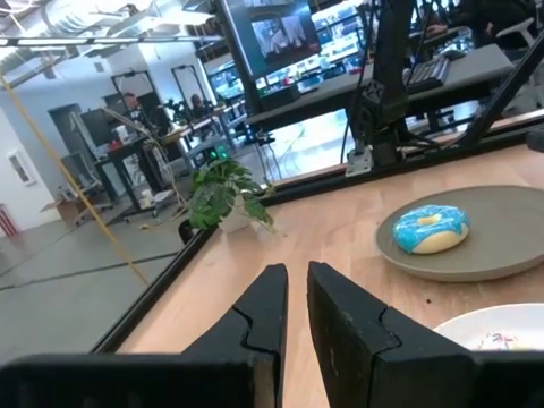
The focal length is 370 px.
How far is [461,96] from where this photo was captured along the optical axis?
95.1cm

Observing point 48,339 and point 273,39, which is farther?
point 48,339

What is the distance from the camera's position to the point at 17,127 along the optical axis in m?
4.270

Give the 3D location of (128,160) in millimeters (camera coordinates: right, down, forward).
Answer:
(-1511, -459, 3808)

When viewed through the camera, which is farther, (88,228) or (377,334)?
(88,228)

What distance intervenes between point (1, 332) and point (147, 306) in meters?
2.577

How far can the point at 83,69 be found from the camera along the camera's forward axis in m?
4.142

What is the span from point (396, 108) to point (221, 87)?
3.870m

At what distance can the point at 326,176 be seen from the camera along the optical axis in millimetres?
766

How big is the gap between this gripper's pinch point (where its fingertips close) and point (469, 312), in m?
0.282

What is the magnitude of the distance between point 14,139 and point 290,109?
14.686 ft

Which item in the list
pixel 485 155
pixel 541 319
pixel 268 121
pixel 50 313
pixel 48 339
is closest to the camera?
pixel 541 319

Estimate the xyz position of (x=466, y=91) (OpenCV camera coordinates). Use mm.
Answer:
(491, -285, 943)

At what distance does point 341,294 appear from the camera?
8.1cm

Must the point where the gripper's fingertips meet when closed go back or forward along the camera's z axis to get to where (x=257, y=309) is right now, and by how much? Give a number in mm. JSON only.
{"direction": "back", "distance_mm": 37}

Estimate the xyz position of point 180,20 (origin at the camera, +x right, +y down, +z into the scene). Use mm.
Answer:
(-1103, -2208, 4385)

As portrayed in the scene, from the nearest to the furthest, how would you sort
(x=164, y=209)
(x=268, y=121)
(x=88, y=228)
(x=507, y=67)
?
1. (x=507, y=67)
2. (x=268, y=121)
3. (x=164, y=209)
4. (x=88, y=228)

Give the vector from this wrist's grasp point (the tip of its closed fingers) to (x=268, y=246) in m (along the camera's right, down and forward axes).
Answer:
(-0.013, 0.048, 0.481)

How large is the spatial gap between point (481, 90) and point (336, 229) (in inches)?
25.88

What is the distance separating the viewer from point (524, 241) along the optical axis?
375 mm

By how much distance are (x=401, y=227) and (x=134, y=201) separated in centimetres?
372.1

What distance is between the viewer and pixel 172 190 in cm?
378.9

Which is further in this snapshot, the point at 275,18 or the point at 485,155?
the point at 275,18

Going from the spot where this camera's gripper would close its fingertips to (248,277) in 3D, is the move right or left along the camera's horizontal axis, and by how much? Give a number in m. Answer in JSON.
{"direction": "left", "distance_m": 0.040}

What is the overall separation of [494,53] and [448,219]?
0.939 meters

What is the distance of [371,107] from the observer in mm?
655

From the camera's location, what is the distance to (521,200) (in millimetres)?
430
